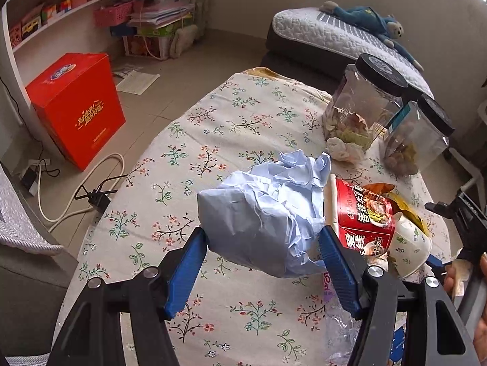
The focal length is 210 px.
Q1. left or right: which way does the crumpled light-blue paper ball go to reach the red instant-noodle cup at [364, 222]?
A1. Right.

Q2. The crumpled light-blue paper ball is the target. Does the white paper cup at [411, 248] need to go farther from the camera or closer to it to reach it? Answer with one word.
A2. Closer.

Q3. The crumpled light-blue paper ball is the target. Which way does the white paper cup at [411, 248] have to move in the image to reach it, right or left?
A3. Left.

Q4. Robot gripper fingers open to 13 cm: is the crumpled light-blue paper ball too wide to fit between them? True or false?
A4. False.

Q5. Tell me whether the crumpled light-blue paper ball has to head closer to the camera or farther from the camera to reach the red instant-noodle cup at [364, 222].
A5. Farther.

